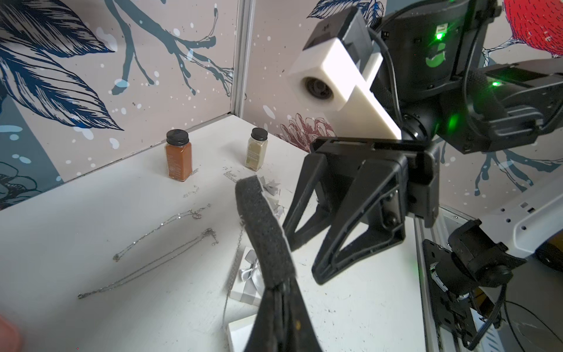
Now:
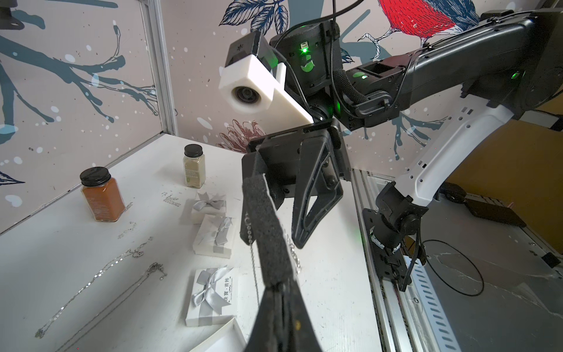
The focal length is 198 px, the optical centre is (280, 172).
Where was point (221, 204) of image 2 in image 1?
[276, 191]
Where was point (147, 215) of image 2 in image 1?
[209, 184]
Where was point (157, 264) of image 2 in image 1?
[211, 230]
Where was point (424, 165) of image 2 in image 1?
[531, 210]
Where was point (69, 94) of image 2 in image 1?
[169, 63]
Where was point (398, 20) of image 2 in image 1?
[525, 29]
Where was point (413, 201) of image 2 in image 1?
[508, 251]
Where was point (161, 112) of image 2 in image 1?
[233, 94]
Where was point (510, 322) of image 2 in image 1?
out of view
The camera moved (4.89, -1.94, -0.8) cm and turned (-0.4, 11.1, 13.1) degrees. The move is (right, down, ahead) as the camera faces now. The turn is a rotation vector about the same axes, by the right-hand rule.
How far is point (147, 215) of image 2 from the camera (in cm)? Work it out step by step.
In image 1: (209, 184)
Lens distortion: small
Corrected for the turn = (209, 184) rotated by (0.4, -11.1, -13.1) degrees = (167, 206)
Shift in x = 167 - 147 = 20 px
Pixels from centre = 167 - 280 = -113 px
Depth = (focal length * move right - pixels from centre * move ahead) / shift = (198 * 4.89 - (-113) * (-0.8)) / 20 = (968.22 - 90.4) / 20 = 877.82 / 20 = 43.9 cm
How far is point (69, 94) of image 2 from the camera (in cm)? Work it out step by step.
In image 1: (169, 63)
Lens distortion: small, but non-square pixels can throw off triangulation
Estimated depth: about 46.2 cm
